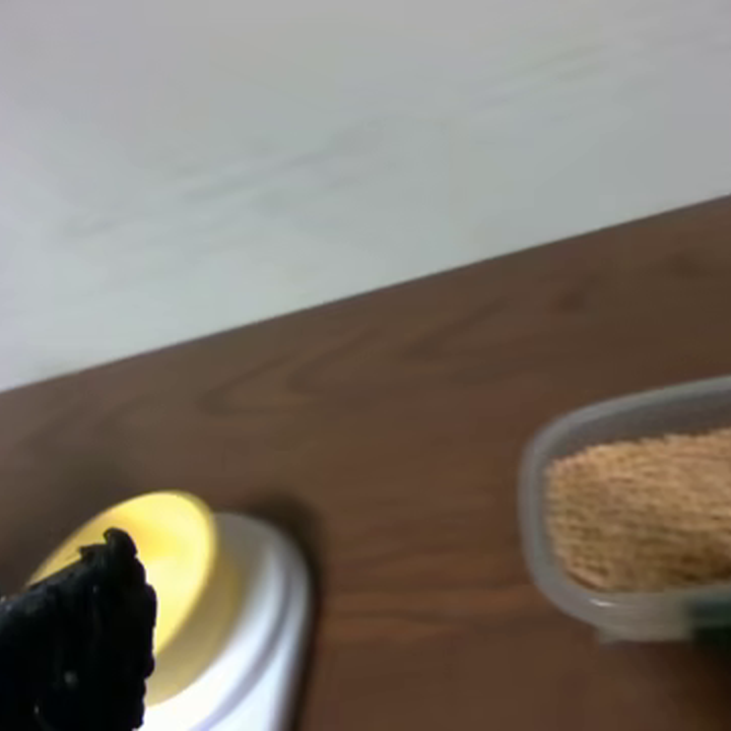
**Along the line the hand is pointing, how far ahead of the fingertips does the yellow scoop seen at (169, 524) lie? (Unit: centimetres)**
Something like 23.5cm.

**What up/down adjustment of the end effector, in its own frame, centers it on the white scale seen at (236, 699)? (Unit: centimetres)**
The up/down offset of the white scale seen at (236, 699) from the tool axis, in the end effector's frame, is 23.1cm down.

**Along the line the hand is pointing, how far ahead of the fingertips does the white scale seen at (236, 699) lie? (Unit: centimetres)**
Something like 16.4cm.

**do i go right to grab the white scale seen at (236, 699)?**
no

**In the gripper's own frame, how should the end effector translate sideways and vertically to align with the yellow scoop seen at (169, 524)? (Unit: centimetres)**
To center the yellow scoop seen at (169, 524) on the tool axis, the gripper moves 17.2cm to the left and 17.4cm down.

